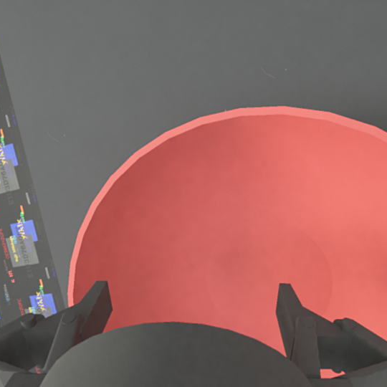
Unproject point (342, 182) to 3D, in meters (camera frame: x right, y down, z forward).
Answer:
(0.076, -0.006, 0.137)

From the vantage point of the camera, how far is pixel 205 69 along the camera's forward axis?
0.177 meters

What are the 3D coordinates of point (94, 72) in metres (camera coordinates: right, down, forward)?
(-0.069, -0.085, 0.202)

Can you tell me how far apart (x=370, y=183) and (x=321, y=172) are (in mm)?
23

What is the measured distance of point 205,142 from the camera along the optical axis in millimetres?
136

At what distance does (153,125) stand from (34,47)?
0.363 feet

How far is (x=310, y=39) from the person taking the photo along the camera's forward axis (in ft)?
0.513

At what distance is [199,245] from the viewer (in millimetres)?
187

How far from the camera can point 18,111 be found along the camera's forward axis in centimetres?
22.7

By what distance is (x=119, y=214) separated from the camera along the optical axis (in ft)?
0.508

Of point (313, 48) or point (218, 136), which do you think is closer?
point (218, 136)

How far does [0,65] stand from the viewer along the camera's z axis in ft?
4.084

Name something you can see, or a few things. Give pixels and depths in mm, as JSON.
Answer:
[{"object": "bowl", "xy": [293, 224], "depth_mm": 167}]

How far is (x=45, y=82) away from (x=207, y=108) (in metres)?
0.126

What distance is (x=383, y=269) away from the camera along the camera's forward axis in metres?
0.145

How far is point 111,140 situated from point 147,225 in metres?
0.073
